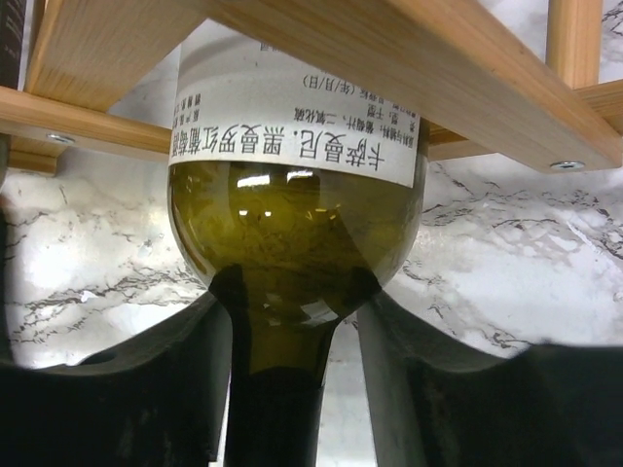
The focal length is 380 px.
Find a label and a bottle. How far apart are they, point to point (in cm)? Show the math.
Label: pixel (251, 104), depth: about 8.0 cm
Bottle: pixel (297, 169), depth: about 8.2 cm
Offset in the image plane: about 1.7 cm
Depth offset = 8.2 - 8.0 = 0.2 cm
Total distance = sqrt(offset in the image plane^2 + depth offset^2) = sqrt(1.7^2 + 0.2^2) = 1.7 cm
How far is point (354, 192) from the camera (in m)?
0.086
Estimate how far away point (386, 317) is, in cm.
10.0
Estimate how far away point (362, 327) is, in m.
0.124
